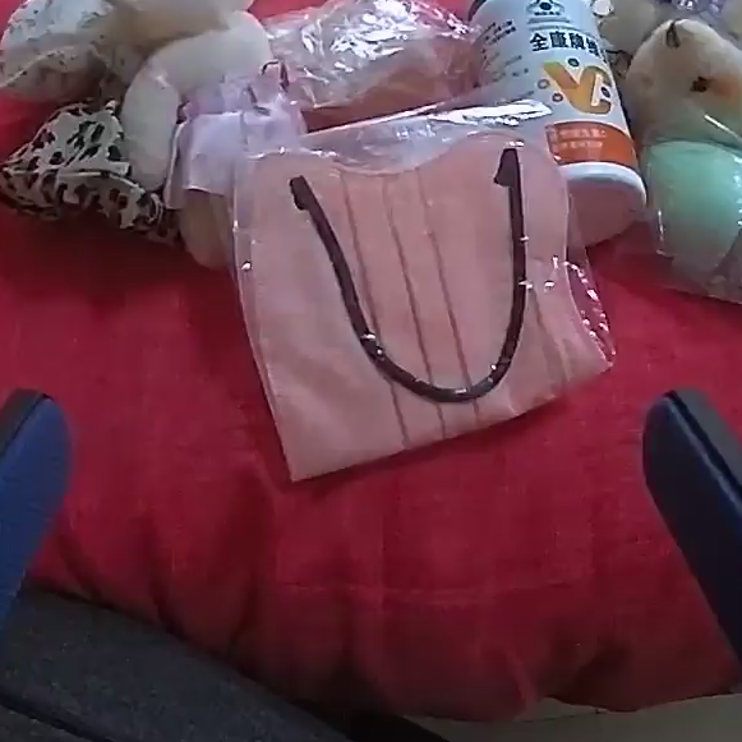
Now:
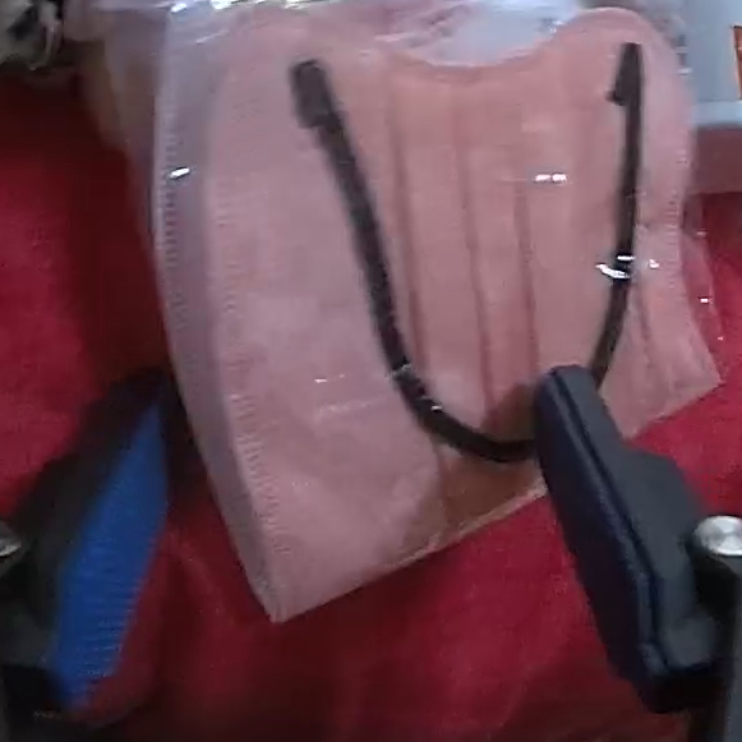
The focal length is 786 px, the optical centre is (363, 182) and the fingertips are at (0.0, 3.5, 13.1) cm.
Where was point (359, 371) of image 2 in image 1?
[331, 335]
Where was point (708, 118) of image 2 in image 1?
[562, 183]
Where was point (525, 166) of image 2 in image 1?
[435, 223]
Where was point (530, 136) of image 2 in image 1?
[437, 206]
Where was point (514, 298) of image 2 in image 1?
[436, 296]
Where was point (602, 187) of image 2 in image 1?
[494, 233]
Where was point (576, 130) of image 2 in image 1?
[469, 202]
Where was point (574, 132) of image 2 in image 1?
[468, 202]
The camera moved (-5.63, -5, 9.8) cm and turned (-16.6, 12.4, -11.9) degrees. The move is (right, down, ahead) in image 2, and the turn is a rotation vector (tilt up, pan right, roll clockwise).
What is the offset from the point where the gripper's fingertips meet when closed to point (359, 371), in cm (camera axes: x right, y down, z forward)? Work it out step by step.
Match in image 1: (331, 335)
Lens distortion: small
Corrected for the turn = (331, 335) rotated by (16.6, -12.4, 11.9) degrees = (150, 79)
Shift in y = 79 - 371 = -292 px
Pixels from centre = 79 - 182 = -103 px
Depth = (focal length * move down - pixels from centre * move ahead) / shift = (786 * (-5) - (-103) * 9.8) / (-292) = (-3930 - (-1009.4)) / (-292) = -2920.6 / (-292) = 10.0 cm
Right of the camera = (x - centre x) * depth / focal length = (359 - 363) * 10.0 / 786 = -0.1 cm
Down from the camera = (y - centre y) * depth / focal length = (371 - 182) * 10.0 / 786 = 2.4 cm
From the fingertips = (right, down, depth) - fingertips = (-0.1, 2.4, 10.0) - (0.0, 3.5, 13.1) = (-0.1, -1.1, -3.1) cm
Between the fingers? maybe
